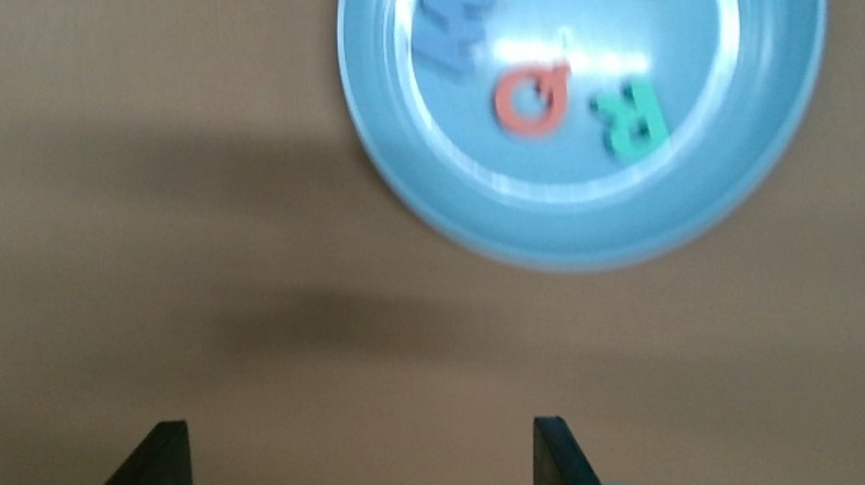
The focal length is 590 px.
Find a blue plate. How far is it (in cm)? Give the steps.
Location: (580, 33)
Edges: (339, 59), (819, 59)
Size in the image = 819 − 339 = 480 px
Real size ≈ 19.5 cm
Depth = focal length × real size ÷ size in the image = 590 × 19.5 ÷ 480 = 24.0 cm
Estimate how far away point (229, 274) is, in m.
0.28
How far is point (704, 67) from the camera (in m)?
0.25
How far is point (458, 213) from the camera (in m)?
0.26
